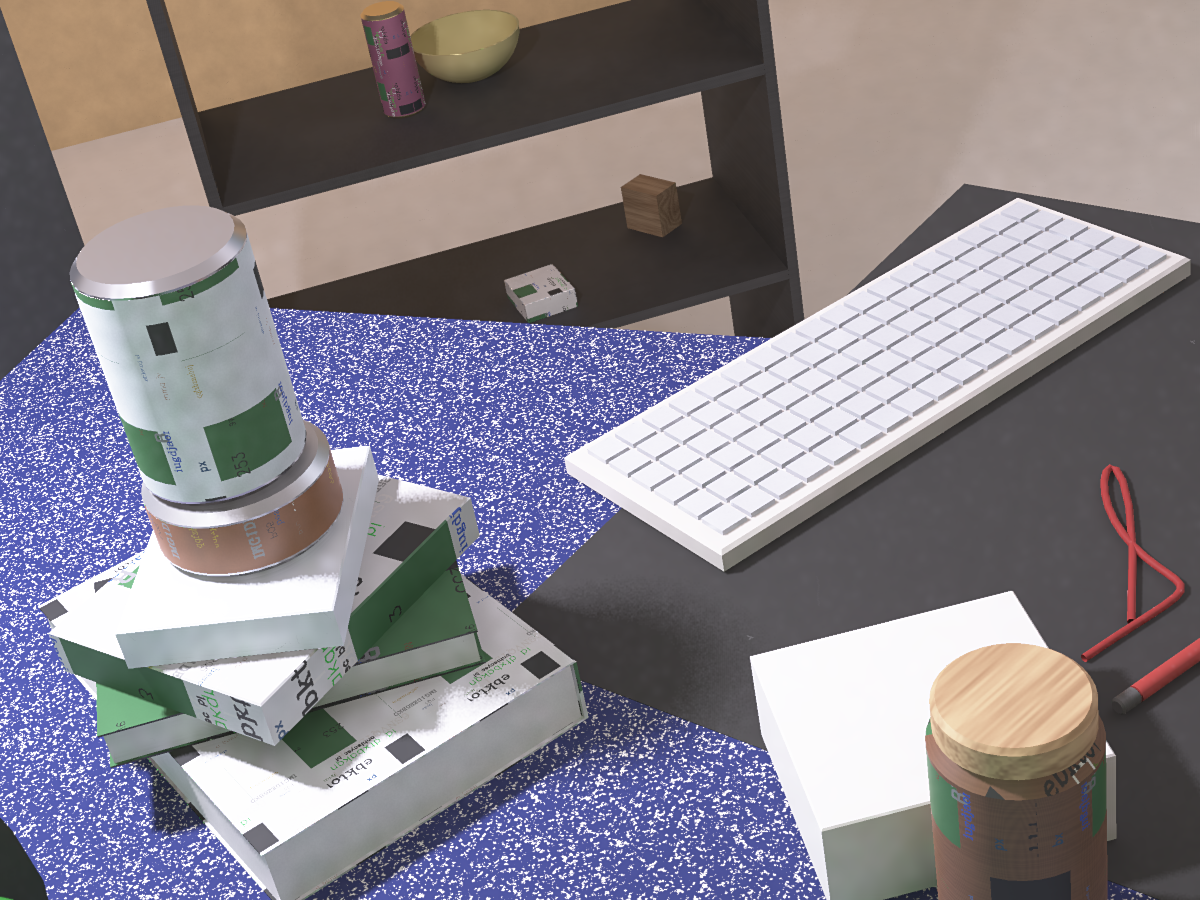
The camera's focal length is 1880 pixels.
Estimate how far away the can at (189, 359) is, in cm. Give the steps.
Actual size ≈ 12.6 cm
Edge pixels: (145, 213), (232, 500)
Size in pixels = √((232 - 145)² + (500 - 213)²) = 300 px
Distance from the camera = focal length · actual size / size in pixels = 1880 · 12.6 / 300 = 79.0 cm
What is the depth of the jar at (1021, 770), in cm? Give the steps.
Actual size ≈ 6.0 cm
Edge pixels: (928, 772), (1105, 770)
Size in pixels = √((1105 - 928)² + (772 - 770)²) = 177 px
Distance from the camera = focal length · actual size / size in pixels = 1880 · 6.0 / 177 = 63.7 cm
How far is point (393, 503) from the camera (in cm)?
88.7
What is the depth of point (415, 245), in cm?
332.8
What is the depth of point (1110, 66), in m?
3.48
